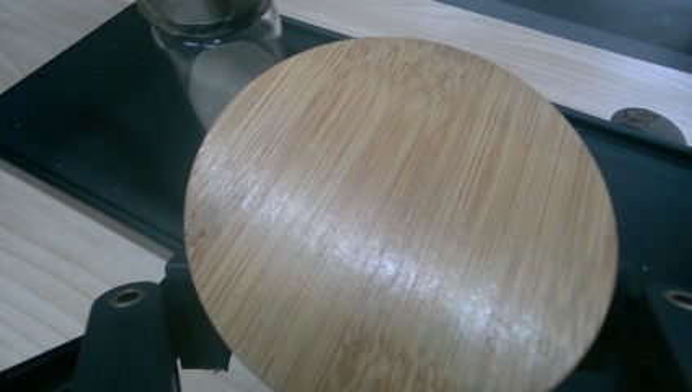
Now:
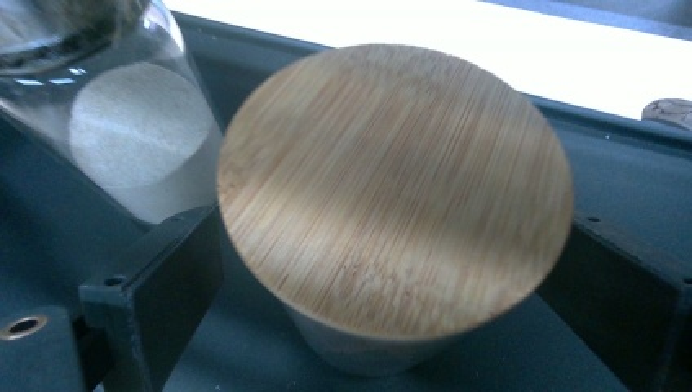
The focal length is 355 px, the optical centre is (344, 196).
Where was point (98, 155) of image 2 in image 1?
[212, 100]
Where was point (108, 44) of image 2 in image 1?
[242, 25]
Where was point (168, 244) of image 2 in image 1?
on the gripper
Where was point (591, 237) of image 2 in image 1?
on the gripper
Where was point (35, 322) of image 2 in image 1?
on the gripper
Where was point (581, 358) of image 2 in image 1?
hidden
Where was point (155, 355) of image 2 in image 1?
on the gripper
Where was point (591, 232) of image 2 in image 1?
on the gripper
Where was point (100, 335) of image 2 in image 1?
on the gripper
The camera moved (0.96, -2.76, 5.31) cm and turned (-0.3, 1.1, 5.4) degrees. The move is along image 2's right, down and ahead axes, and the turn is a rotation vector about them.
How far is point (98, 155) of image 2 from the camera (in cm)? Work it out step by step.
Match in image 1: (212, 100)
Lens distortion: small
Without the rotation = (212, 100) rotated by (0.3, -1.1, -5.4) degrees = (195, 111)
Disparity in x = 195 - 98 = 97 px
Pixels from centre = 195 - 344 = -149 px
Depth = (focal length × move right - pixels from centre × move ahead) / disparity = (355 × 0.96 - (-149) × 5.31) / 97 = (340.8 - (-791.19)) / 97 = 1131.99 / 97 = 11.7 cm
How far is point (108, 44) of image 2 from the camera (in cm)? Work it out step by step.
Match in image 1: (242, 25)
Lens distortion: small
Without the rotation = (242, 25) rotated by (0.3, -1.1, -5.4) degrees = (218, 32)
Disparity in x = 218 - 108 = 110 px
Pixels from centre = 218 - 344 = -126 px
Depth = (focal length × move right - pixels from centre × move ahead) / disparity = (355 × 0.96 - (-126) × 5.31) / 110 = (340.8 - (-669.06)) / 110 = 1009.86 / 110 = 9.2 cm
